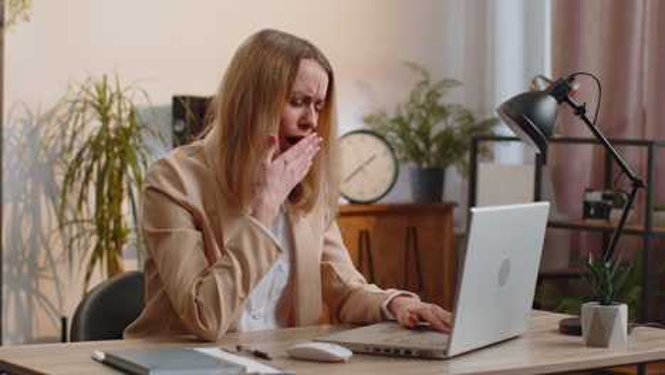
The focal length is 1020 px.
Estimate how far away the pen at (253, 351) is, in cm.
177.5
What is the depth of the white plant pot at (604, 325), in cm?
194.1
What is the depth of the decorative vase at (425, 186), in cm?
502.0
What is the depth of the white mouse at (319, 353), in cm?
173.0
